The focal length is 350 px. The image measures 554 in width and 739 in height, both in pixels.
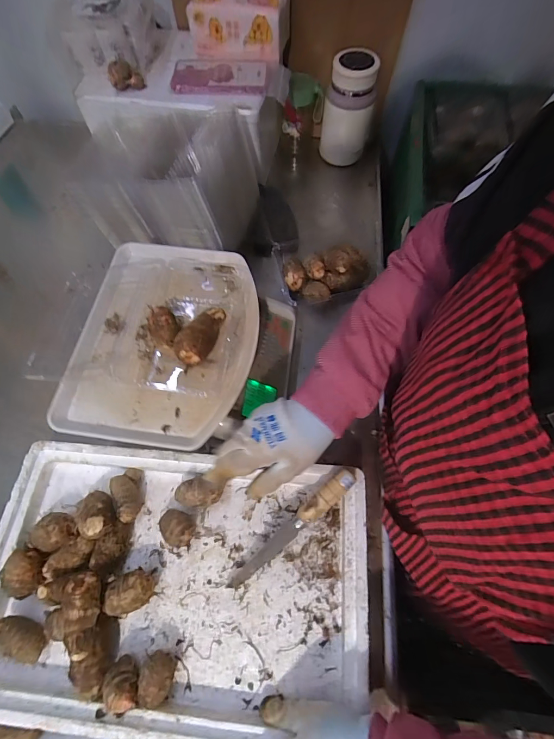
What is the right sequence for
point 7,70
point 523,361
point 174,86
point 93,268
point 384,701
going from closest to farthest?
point 523,361, point 384,701, point 174,86, point 93,268, point 7,70

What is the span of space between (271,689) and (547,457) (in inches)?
16.42

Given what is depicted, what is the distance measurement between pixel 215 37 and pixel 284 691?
38.83 inches

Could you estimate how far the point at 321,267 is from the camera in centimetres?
61.5

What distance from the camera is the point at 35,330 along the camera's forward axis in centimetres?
65.8

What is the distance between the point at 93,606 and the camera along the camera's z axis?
38.9 cm

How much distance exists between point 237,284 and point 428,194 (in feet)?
1.459

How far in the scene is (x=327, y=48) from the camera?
693 millimetres

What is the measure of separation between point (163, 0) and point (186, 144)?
1.390ft

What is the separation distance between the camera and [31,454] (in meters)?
0.489

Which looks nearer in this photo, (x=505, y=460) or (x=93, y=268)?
(x=505, y=460)

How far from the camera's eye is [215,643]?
420 mm

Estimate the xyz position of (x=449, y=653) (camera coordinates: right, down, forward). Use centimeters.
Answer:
(20.5, 34.0, 42.9)

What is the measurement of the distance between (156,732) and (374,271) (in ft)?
2.234

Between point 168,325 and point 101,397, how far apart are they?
12.4 cm

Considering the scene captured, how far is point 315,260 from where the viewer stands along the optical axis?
2.036ft

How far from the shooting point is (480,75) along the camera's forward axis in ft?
2.696

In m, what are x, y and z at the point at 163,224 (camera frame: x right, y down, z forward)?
(-0.190, -0.242, 0.589)

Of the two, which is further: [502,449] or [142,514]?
[142,514]

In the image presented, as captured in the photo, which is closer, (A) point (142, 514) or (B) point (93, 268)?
(A) point (142, 514)

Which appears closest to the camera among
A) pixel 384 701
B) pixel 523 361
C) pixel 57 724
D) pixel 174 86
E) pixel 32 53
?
pixel 523 361

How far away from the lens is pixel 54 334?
0.607m

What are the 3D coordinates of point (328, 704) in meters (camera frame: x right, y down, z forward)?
(0.052, 0.347, 0.368)
